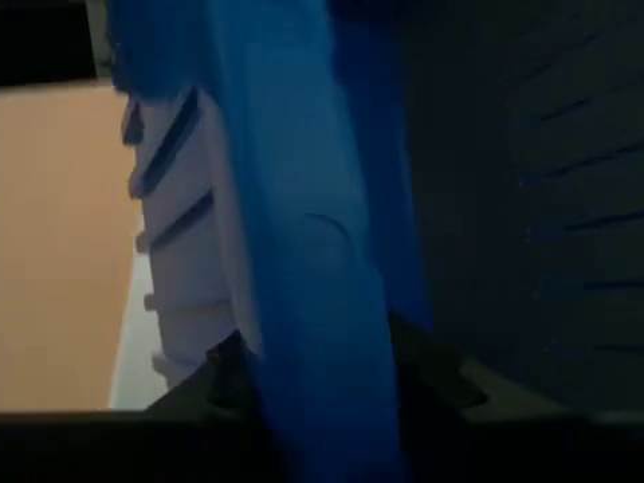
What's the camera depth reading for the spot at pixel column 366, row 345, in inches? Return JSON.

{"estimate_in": 2.8}

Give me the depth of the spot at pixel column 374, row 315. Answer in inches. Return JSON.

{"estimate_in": 2.8}

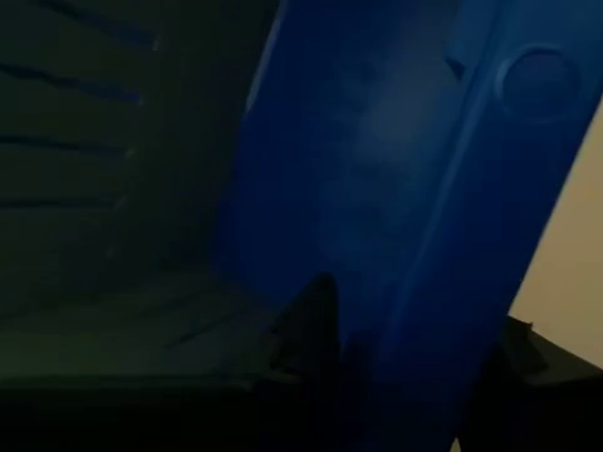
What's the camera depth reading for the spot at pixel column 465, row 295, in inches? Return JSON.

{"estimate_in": 2.6}

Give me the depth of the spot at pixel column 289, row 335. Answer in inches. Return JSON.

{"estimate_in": 2.8}

